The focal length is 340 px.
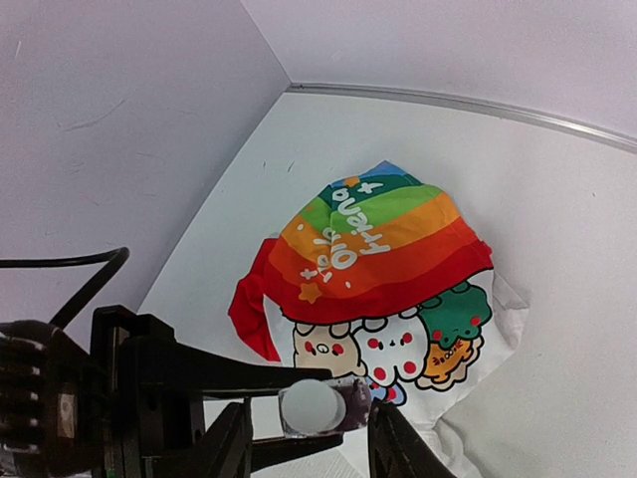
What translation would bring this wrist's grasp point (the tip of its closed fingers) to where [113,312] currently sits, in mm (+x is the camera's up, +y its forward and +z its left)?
(18, 42, 91)

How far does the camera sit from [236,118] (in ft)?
2.232

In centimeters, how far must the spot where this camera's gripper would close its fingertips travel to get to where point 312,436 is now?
3.3

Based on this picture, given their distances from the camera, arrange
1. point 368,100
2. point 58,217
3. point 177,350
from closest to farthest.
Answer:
point 177,350, point 58,217, point 368,100

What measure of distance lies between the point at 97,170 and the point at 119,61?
0.615 feet

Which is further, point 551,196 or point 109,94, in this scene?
point 109,94

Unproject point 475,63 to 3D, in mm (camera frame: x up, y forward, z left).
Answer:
(280, 453, -260)

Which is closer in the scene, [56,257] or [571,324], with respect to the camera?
[571,324]

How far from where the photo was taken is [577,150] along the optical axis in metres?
0.385

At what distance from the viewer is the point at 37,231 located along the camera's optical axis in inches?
17.02

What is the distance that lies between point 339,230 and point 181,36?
0.467 metres

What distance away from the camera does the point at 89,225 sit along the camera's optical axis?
19.88 inches

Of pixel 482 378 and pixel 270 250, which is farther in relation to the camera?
pixel 270 250

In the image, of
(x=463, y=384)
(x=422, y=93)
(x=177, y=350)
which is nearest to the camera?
(x=177, y=350)

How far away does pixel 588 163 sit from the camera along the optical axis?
36.9cm

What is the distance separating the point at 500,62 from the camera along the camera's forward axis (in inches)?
16.68

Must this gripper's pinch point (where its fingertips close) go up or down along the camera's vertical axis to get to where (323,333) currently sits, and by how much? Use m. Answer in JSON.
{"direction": "down", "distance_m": 0.043}

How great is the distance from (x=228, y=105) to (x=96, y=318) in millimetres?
614

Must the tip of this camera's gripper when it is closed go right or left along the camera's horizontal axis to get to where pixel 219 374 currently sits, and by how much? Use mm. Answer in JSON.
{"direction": "left", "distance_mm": 38}

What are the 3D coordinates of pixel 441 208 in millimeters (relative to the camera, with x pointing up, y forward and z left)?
(38, 398, -159)

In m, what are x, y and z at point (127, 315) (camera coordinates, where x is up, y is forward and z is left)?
(-0.035, 0.141, 0.085)

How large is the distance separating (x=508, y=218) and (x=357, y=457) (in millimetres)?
342

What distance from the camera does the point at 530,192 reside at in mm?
393

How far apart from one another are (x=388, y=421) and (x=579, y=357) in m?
0.353

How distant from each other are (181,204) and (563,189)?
657 millimetres

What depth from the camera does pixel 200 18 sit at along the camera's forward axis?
0.529 metres

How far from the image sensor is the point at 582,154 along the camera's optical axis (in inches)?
14.93
